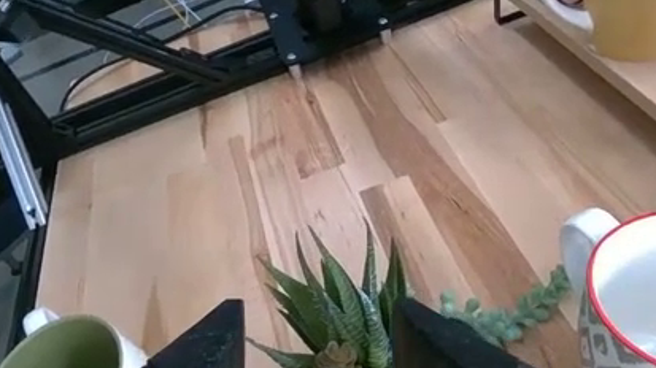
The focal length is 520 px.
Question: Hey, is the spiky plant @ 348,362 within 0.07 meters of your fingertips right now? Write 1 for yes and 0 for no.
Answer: 0

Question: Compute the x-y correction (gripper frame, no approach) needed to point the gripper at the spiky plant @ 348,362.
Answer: 0.024 meters right, 0.085 meters down

